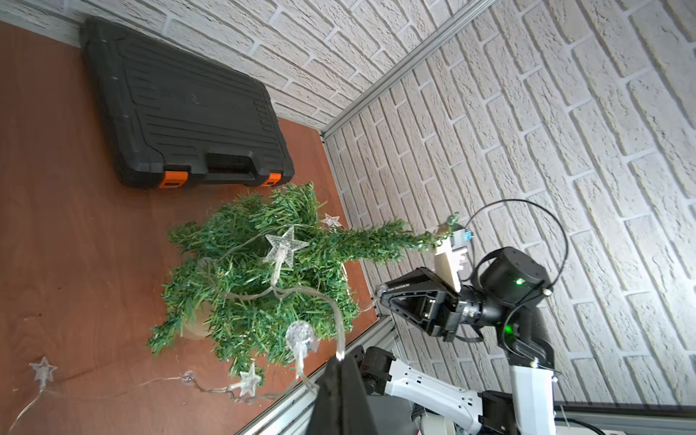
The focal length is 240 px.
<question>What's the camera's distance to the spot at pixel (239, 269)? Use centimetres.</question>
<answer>Measured from the camera, the spot at pixel (239, 269) is 25.3 cm away.</answer>
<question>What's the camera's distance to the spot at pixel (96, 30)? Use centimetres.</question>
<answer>Measured from the camera, the spot at pixel (96, 30) is 40.3 cm away.</answer>
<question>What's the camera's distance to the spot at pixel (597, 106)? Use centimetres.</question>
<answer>Measured from the camera, the spot at pixel (597, 106) is 55.0 cm away.</answer>
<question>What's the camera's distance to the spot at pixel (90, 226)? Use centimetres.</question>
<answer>Measured from the camera, the spot at pixel (90, 226) is 37.7 cm away.</answer>
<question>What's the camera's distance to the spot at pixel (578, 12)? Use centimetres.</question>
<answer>Measured from the camera, the spot at pixel (578, 12) is 56.0 cm away.</answer>
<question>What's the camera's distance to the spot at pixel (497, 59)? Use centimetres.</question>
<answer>Measured from the camera, the spot at pixel (497, 59) is 65.8 cm away.</answer>
